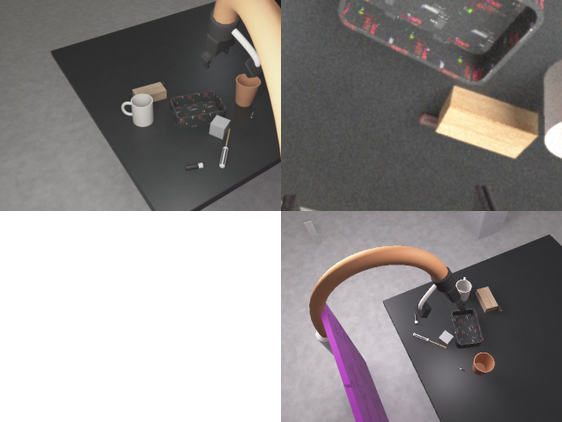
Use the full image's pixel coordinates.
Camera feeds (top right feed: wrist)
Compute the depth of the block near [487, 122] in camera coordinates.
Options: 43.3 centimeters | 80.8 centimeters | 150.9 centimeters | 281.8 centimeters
43.3 centimeters
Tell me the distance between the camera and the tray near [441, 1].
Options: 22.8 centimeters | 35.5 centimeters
35.5 centimeters
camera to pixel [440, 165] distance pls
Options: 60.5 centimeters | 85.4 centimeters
60.5 centimeters
